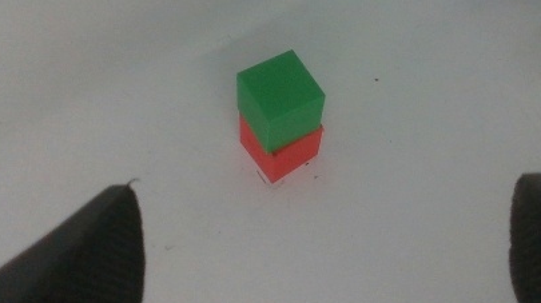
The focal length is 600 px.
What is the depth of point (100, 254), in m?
0.099
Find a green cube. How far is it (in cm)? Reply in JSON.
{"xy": [281, 95], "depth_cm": 45.8}
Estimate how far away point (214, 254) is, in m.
0.491
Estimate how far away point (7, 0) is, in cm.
63.4
